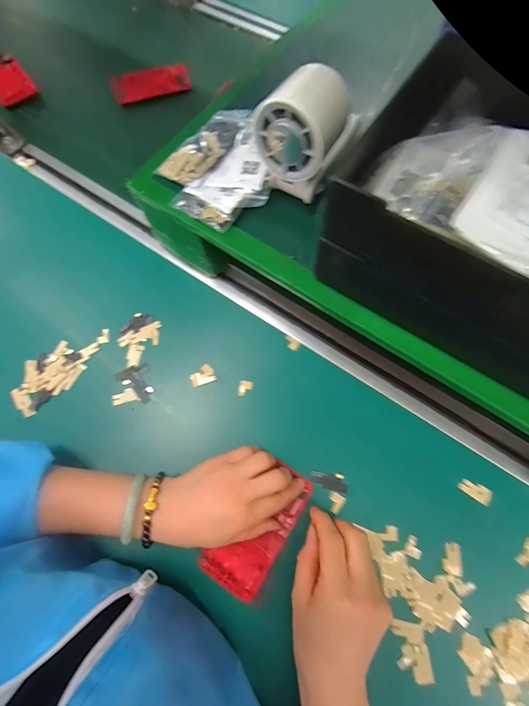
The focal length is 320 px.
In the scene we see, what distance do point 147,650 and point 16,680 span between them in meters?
0.08

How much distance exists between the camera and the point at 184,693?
0.21 metres

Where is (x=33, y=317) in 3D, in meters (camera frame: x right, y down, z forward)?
(-0.848, -0.130, 1.187)

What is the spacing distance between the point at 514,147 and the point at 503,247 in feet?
0.22

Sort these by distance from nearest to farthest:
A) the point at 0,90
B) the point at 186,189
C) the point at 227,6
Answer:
the point at 186,189 < the point at 0,90 < the point at 227,6

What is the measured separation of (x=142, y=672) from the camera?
19.9cm

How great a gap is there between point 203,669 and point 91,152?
0.72m

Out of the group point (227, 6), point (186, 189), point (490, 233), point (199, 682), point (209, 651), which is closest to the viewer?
point (490, 233)

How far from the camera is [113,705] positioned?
178 mm

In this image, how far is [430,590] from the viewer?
0.995 ft

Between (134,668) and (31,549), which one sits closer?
(134,668)

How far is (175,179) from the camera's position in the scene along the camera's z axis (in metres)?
0.32

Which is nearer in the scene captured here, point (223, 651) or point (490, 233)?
point (490, 233)

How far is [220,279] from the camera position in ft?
1.37

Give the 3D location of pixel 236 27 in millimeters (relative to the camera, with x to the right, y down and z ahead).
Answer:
(-49, -578, 575)

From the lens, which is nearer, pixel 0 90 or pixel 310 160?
pixel 310 160

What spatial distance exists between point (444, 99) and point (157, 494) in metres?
0.39

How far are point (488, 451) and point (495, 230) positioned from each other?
0.30 metres

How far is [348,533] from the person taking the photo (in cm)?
27.1

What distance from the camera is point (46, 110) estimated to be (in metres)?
0.52

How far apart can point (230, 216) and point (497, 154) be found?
205mm

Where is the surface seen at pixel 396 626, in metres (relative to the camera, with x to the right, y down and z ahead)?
(0.121, 0.252, 0.298)

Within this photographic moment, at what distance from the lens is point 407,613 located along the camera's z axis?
0.30 m
